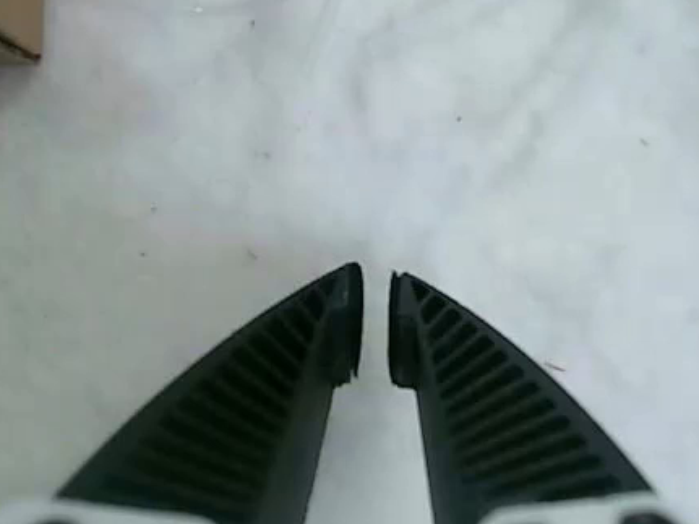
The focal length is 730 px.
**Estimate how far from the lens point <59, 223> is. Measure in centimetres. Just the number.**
14.3

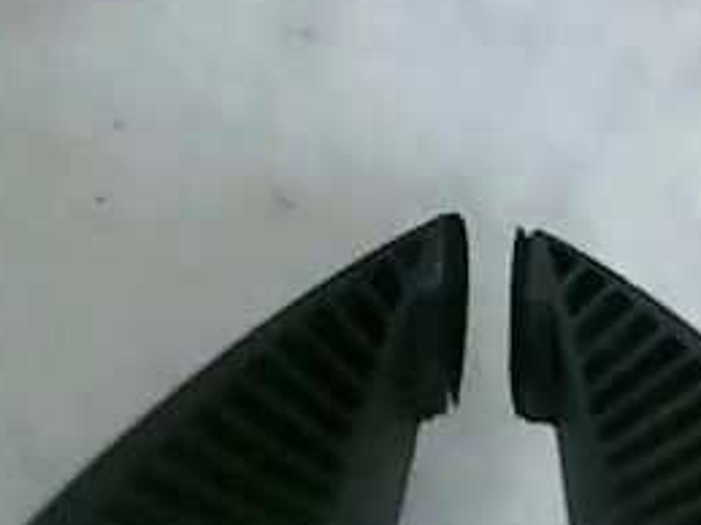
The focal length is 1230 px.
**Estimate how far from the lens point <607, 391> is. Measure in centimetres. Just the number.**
10.5

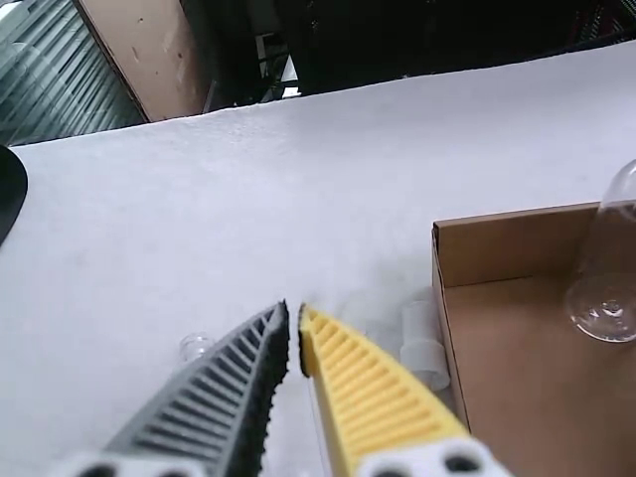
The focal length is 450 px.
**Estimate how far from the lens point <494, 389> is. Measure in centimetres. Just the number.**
23.1

